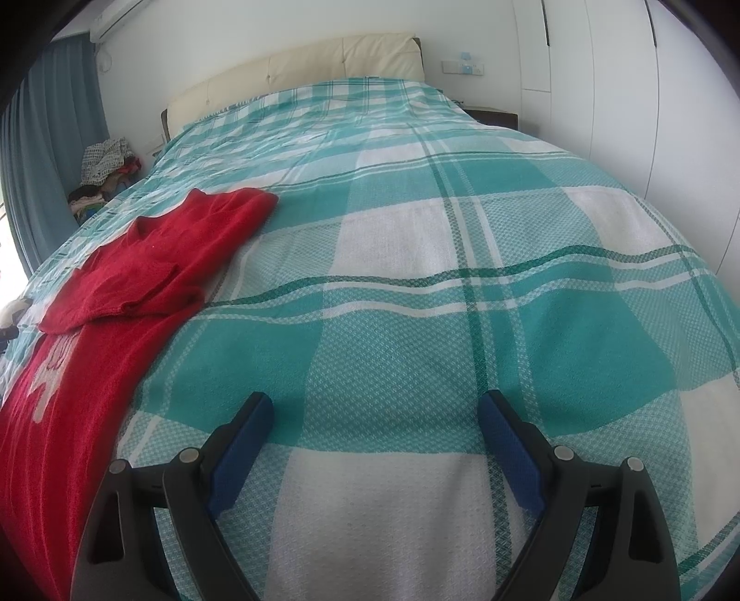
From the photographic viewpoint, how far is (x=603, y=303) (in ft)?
0.36

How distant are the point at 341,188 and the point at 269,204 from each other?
7.0 centimetres

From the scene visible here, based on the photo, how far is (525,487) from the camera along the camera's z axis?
0.200 feet

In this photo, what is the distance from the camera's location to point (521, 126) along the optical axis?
1383 mm

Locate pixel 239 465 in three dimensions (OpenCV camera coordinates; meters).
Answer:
(-0.043, 0.047, 0.075)

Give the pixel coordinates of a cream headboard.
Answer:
(300, 64)

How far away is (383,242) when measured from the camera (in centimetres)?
18.0

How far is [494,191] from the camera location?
193 millimetres

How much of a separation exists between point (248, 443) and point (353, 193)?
0.22 m

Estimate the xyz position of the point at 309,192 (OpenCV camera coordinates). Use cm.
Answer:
(-6.4, -12.6, 26.1)

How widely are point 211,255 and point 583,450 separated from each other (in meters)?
0.25

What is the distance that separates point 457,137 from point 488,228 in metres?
0.23

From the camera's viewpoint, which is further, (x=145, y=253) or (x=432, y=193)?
(x=145, y=253)

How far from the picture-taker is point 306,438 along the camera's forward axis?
9.7 centimetres

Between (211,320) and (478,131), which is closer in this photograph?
(211,320)

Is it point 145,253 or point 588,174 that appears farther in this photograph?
point 145,253

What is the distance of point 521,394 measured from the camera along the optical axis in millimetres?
98

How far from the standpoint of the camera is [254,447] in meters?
0.09
